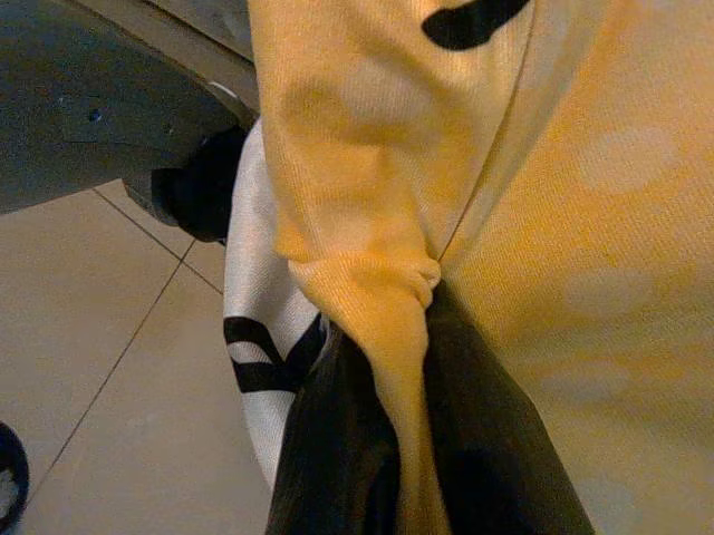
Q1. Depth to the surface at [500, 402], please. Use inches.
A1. Looks like 2.5 inches.

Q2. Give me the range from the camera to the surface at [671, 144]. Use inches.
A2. Somewhere near 2.6 inches.

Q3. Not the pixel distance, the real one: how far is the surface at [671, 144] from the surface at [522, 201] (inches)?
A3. 0.9 inches or so.

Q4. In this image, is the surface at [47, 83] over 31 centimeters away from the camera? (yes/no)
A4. no

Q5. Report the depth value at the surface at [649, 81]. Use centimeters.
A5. 6.8 centimeters or so.

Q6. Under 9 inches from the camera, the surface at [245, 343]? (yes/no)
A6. yes

